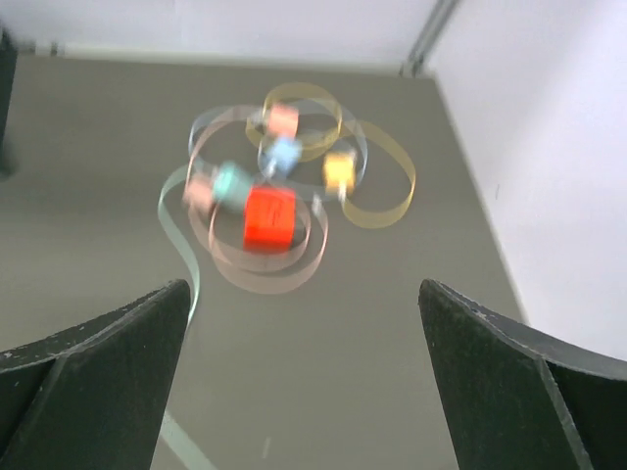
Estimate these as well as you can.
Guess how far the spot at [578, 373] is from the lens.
Approximately 6.6 centimeters.
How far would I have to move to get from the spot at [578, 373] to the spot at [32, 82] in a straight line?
Approximately 70.7 centimeters.
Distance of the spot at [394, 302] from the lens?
Approximately 53.4 centimeters.
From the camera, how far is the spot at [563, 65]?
Approximately 48.8 centimeters.
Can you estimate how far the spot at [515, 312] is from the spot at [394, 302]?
Approximately 19.6 centimeters.
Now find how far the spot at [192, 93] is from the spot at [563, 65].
Approximately 52.6 centimeters.
